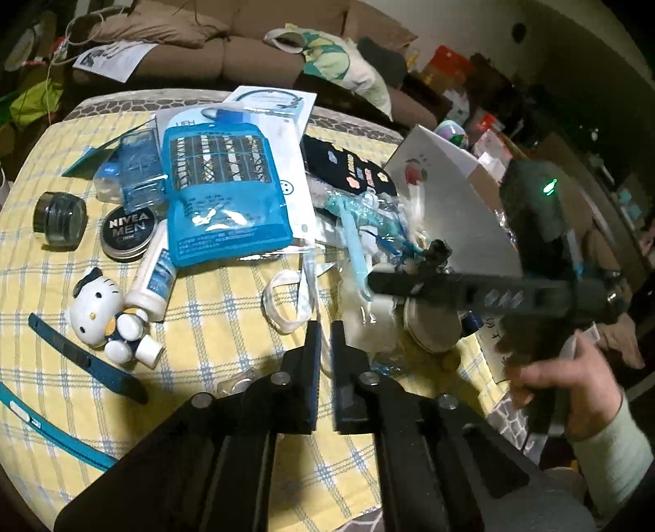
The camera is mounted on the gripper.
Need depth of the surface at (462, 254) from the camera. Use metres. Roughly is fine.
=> Depth: 0.31 m.
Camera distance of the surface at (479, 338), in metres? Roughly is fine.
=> The depth is 0.29 m.
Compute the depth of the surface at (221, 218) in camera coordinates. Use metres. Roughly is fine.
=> About 0.18 m.
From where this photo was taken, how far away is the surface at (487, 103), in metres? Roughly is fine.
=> Approximately 1.71 m.
